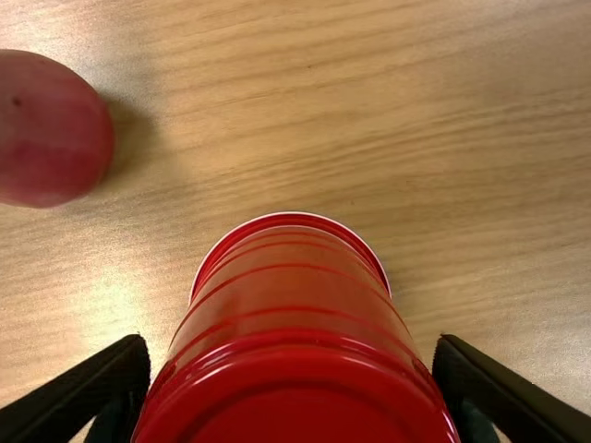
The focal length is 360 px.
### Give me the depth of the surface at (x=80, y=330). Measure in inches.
about 7 in

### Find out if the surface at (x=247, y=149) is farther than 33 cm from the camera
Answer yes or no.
no

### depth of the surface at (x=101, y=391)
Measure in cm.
about 8 cm

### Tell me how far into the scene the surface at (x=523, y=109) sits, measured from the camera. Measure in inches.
about 7 in

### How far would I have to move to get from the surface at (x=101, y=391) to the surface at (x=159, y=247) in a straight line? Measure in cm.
about 10 cm

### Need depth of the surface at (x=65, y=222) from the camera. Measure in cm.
about 17 cm

